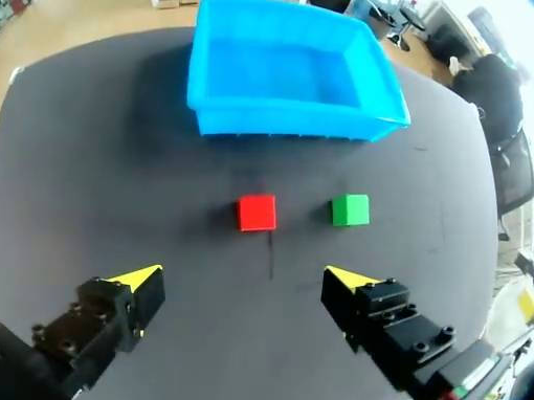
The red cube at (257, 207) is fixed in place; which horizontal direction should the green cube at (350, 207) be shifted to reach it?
left
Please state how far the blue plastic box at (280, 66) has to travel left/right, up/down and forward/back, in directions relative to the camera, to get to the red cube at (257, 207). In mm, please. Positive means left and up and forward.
[+36, -174, -61]
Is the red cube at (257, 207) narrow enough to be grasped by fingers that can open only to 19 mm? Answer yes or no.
no
